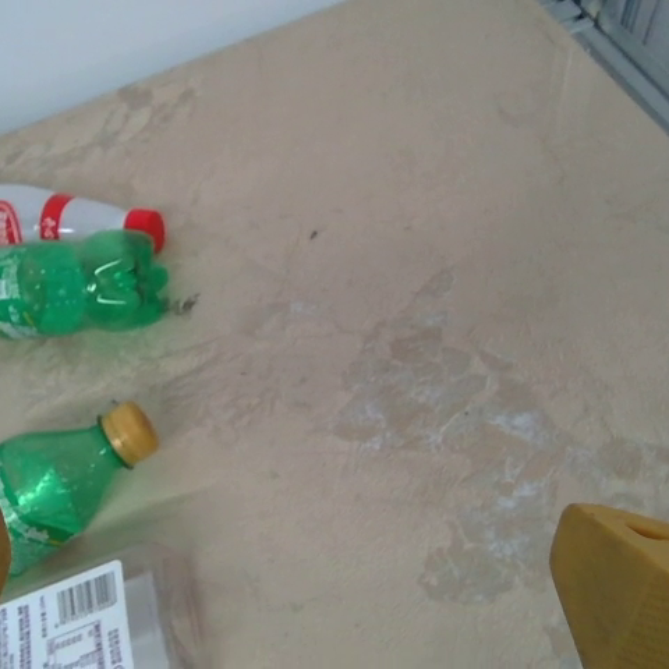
Q: Using screen coordinates where y increases downward, is the dy needed to move a cursor from the yellow cap located at (128, 428) to the red cap located at (147, 222) negative or positive?
A: negative
Q: Which vertical rule-of-thirds line is the red cap located at (147, 222) nearer to: right or left?
A: left
Q: Would turning the camera left reduce the error in centring the yellow cap located at (128, 428)?
A: yes
